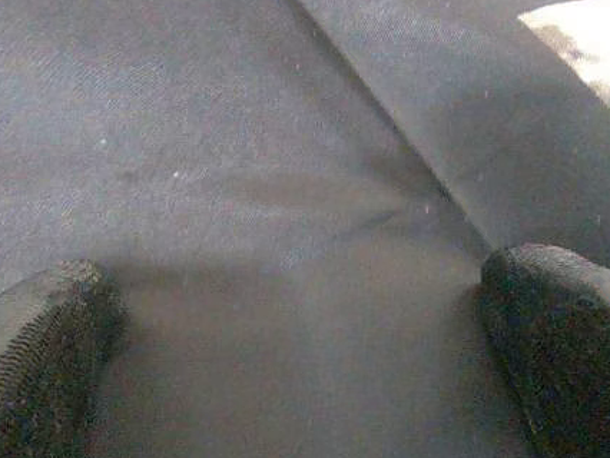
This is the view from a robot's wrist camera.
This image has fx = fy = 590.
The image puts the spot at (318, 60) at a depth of 14.1 cm.
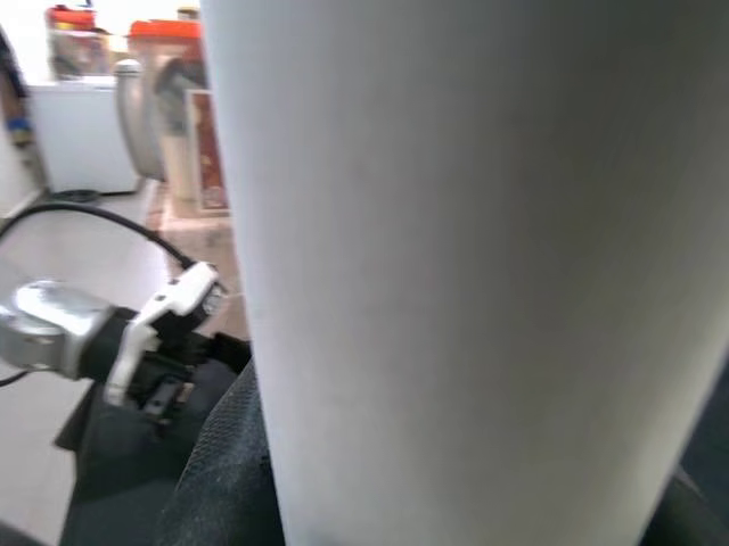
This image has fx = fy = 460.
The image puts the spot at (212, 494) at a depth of 6.3 cm.
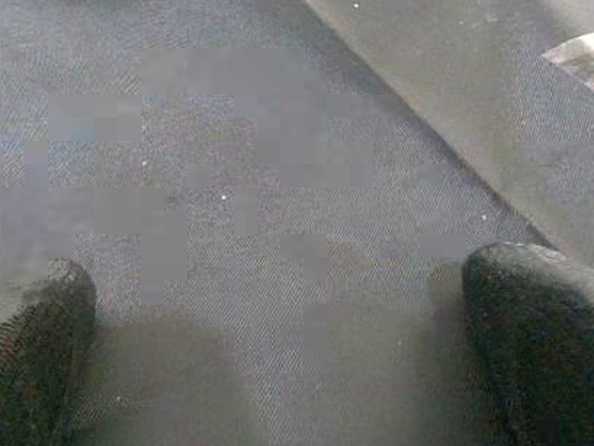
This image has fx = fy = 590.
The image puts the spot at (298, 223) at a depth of 12.0 cm.
